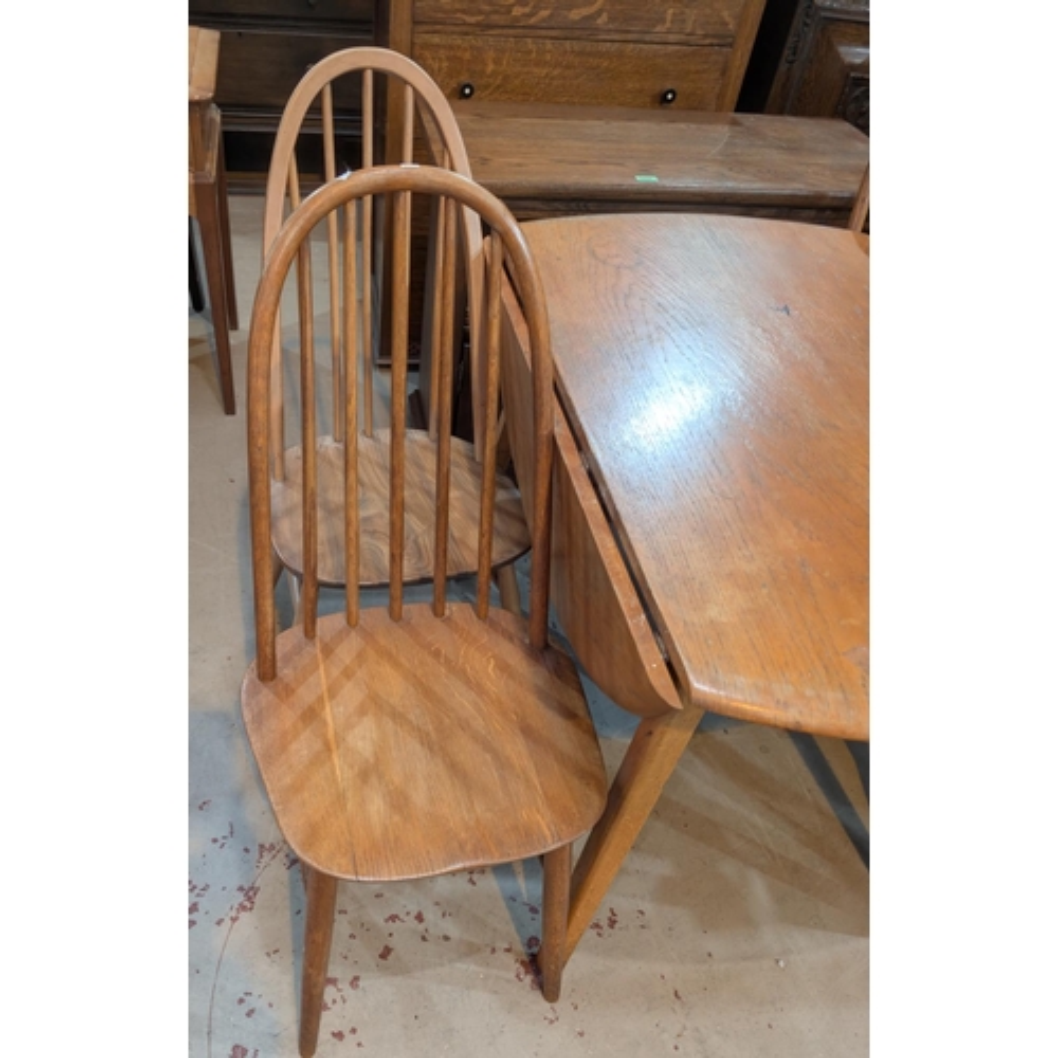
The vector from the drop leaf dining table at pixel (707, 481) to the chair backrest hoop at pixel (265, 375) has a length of 53 centimeters.
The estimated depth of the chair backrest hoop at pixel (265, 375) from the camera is 141 centimeters.
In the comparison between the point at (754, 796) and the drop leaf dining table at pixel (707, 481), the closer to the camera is the drop leaf dining table at pixel (707, 481).
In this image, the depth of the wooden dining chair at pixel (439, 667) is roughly 164 centimeters.
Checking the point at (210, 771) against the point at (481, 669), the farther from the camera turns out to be the point at (210, 771).
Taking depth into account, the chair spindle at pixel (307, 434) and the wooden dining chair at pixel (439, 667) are 35 centimeters apart.
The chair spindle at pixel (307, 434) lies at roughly 149 centimeters from the camera.
